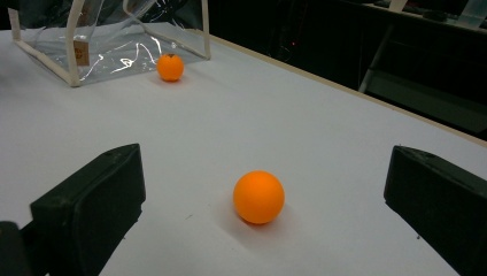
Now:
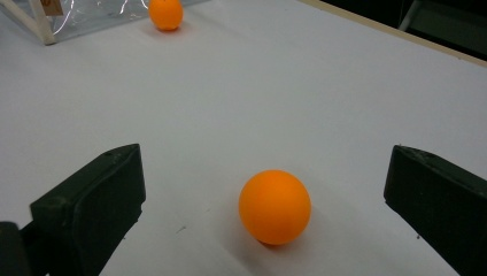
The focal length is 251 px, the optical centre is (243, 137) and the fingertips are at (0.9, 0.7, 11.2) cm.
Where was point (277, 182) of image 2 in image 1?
[261, 177]
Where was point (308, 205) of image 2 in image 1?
[283, 194]
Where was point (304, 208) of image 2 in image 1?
[281, 196]
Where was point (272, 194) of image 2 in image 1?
[258, 184]
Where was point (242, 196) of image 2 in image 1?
[236, 187]
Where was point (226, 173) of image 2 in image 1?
[221, 180]
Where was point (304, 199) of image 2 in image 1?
[280, 190]
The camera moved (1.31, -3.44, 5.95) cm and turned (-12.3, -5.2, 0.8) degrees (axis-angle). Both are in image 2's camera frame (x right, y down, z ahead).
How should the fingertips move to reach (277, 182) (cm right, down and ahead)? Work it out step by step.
In image 1: (261, 177)
Lens distortion: small
Without the rotation = (261, 177) rotated by (12.3, 5.2, -0.8) degrees = (284, 122)
Shift in y = 122 - 182 = -60 px
Pixels from centre = 122 - 137 = -15 px
Depth = (focal length * move down - pixels from centre * move ahead) / shift = (251 * (-3.44) - (-15) * 5.95) / (-60) = (-863.44 - (-89.25)) / (-60) = -774.19 / (-60) = 12.9 cm
Right of the camera = (x - centre x) * depth / focal length = (277 - 243) * 12.9 / 251 = 1.7 cm
Down from the camera = (y - centre y) * depth / focal length = (182 - 137) * 12.9 / 251 = 2.3 cm
From the fingertips = (right, down, depth) - fingertips = (1.7, 2.3, 12.9) - (0.9, 0.7, 11.2) = (0.8, 1.6, 1.7) cm
If I closed now, would that point be between the fingertips? no
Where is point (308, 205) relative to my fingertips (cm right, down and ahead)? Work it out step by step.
In image 1: (283, 194)
Lens distortion: small
Without the rotation = (283, 194) rotated by (12.3, 5.2, -0.8) degrees = (306, 139)
Shift in y = 139 - 205 = -66 px
Pixels from centre = 139 - 137 = 2 px
Depth = (focal length * move down - pixels from centre * move ahead) / shift = (251 * (-3.44) - 2 * 5.95) / (-66) = (-863.44 - 11.9) / (-66) = -875.34 / (-66) = 13.3 cm
Right of the camera = (x - centre x) * depth / focal length = (308 - 243) * 13.3 / 251 = 3.4 cm
Down from the camera = (y - centre y) * depth / focal length = (205 - 137) * 13.3 / 251 = 3.6 cm
From the fingertips = (right, down, depth) - fingertips = (3.4, 3.6, 13.3) - (0.9, 0.7, 11.2) = (2.5, 2.9, 2.1) cm
If I closed now, would that point be between the fingertips? no
